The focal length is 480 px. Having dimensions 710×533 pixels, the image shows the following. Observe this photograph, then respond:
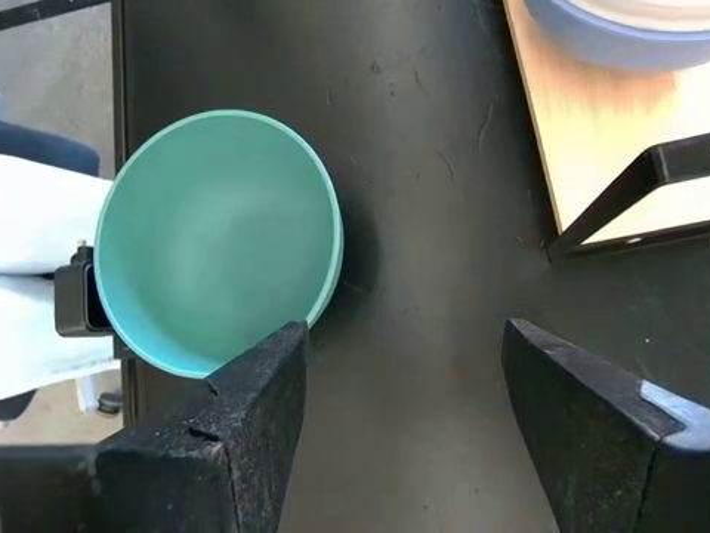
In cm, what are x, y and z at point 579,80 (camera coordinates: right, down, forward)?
(12.1, -10.1, 25.6)

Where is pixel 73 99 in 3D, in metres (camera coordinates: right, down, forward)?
(-0.847, -0.501, 1.475)

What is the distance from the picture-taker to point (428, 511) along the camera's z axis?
0.28 m

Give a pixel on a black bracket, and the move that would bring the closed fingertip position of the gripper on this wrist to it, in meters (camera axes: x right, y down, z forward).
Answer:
(670, 169), offset (0.064, -0.043, 0.008)

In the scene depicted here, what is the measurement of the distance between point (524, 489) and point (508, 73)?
252 mm

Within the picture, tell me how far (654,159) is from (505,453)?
204 mm

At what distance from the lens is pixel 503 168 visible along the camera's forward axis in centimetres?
29.7

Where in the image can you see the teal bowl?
(221,243)

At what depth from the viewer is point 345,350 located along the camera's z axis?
12.05 inches

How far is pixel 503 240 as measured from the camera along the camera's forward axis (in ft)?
0.95

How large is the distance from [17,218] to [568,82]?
2.419 ft

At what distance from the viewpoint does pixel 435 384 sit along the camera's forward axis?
11.34 inches

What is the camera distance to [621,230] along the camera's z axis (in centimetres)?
23.8

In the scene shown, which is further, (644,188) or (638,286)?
(638,286)

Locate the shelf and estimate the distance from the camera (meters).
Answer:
[670, 110], 0.241 meters

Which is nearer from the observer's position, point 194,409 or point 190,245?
point 194,409

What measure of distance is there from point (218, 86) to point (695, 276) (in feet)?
1.11

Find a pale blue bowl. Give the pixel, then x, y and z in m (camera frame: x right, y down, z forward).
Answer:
(656, 22), at (0.119, -0.096, 0.185)

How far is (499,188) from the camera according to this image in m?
0.30

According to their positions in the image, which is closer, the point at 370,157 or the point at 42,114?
the point at 370,157

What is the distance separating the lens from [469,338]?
0.941 ft
